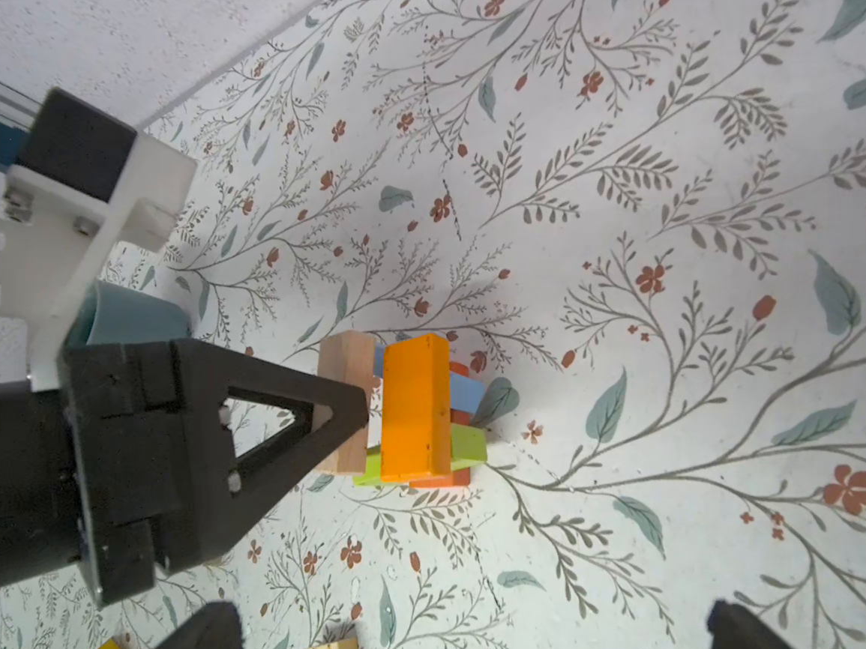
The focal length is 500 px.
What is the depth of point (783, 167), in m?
0.209
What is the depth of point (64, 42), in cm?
57.7
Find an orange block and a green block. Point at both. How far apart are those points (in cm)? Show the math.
Orange block: pixel (414, 363), depth ≈ 22.1 cm
Green block: pixel (468, 438), depth ≈ 23.0 cm
Difference across the image ≈ 4.0 cm
Depth difference = 23.0 - 22.1 = 0.9 cm
Total distance = √(difference across the image² + depth difference²) = √(4.0² + 0.9²) = 4.1 cm
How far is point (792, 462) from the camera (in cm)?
18.5
